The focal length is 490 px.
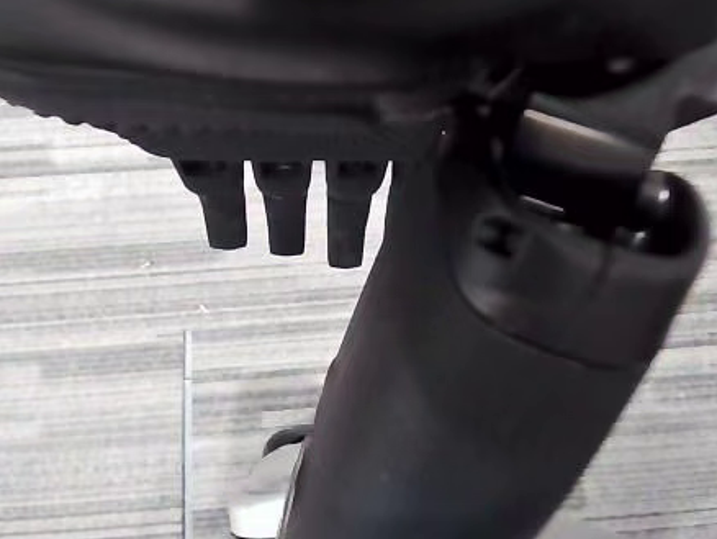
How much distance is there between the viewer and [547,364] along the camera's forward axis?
0.233 ft

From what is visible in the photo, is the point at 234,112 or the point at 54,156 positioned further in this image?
the point at 54,156

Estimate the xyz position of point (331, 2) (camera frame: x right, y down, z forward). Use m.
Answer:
(-0.003, -0.025, 0.047)

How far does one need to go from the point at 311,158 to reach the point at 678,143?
81.4cm

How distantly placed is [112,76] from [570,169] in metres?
0.055

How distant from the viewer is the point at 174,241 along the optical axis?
64.4cm

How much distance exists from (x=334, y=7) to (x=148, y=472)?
642 millimetres

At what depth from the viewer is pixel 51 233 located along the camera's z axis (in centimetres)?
64.3

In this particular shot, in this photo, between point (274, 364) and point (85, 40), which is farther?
point (274, 364)

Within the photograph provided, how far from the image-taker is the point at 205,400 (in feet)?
1.957

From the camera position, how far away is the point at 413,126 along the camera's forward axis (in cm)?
6.4

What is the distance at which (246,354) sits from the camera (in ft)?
2.006

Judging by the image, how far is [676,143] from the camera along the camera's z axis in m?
0.727

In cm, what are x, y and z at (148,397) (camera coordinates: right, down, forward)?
(-26.1, 15.8, 59.4)

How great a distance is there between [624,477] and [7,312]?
802mm

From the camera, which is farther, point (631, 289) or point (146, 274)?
point (146, 274)

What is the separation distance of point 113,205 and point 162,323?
0.182 metres

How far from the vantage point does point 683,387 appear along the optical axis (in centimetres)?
65.1

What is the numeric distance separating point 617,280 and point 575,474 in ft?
0.151

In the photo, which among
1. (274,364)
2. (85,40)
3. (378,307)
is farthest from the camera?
(274,364)

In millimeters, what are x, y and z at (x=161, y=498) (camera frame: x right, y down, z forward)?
(-233, 271, 569)

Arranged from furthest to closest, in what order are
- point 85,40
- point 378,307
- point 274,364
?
point 274,364
point 378,307
point 85,40

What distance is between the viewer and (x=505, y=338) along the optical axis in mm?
70
